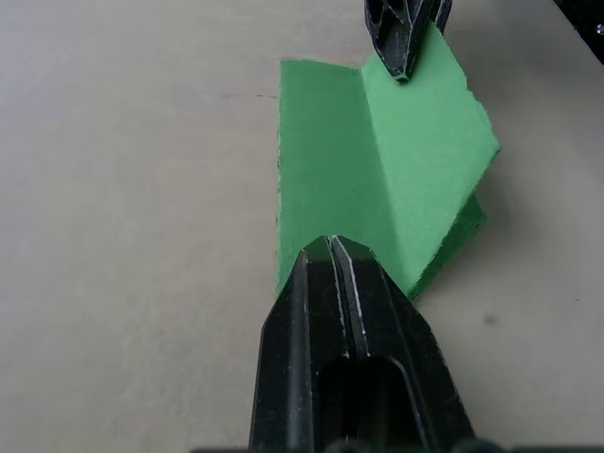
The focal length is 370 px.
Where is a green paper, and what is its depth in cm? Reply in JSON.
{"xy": [384, 159], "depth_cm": 13.6}
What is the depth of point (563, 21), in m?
0.224
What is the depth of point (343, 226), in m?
0.115
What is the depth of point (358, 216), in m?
0.118
